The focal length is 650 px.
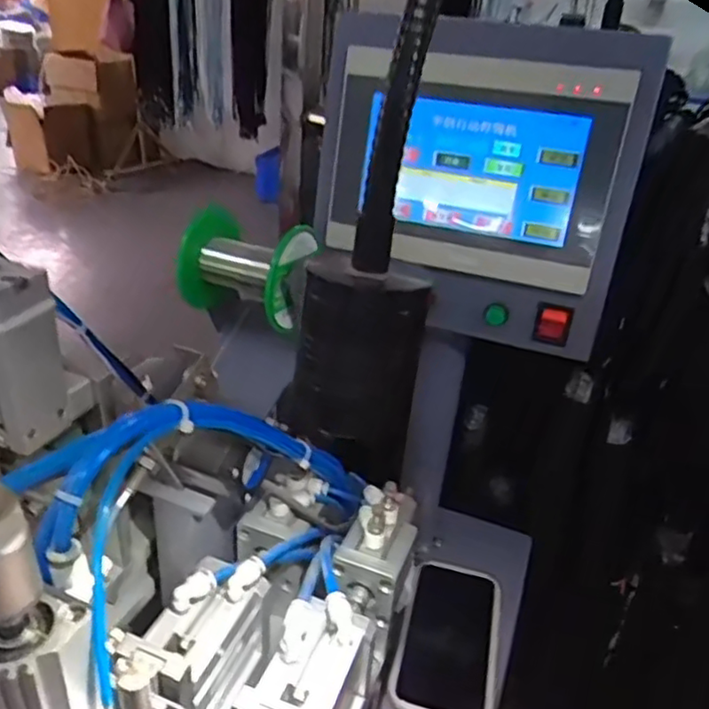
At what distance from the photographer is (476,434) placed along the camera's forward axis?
0.72m

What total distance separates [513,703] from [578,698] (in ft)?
0.28

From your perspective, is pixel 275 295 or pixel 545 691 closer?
pixel 275 295

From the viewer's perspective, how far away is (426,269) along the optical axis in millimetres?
488

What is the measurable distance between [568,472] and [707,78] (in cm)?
181.4

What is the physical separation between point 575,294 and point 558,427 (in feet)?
0.76

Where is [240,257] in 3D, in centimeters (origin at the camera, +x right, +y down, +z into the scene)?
(-7.5, -6.4, 42.9)

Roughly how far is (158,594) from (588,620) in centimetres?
61.3

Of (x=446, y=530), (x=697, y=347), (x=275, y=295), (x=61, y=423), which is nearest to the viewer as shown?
(x=61, y=423)

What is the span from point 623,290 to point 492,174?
186mm

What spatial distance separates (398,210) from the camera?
48.7cm

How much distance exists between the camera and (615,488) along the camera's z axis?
670mm

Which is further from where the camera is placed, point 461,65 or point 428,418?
point 428,418

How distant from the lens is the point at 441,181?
18.25 inches

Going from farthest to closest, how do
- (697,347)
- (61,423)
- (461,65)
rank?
(697,347) > (461,65) > (61,423)

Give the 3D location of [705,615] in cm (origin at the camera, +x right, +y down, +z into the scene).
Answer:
(43.8, 32.6, 81.7)

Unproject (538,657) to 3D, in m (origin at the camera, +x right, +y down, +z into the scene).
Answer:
(0.246, 0.405, 0.870)

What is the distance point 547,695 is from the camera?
873 mm

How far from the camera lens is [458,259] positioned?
0.48 metres

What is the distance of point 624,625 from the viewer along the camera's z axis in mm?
843

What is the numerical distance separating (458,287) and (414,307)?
0.04 metres

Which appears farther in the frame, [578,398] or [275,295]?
[578,398]

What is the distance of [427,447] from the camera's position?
1.988ft
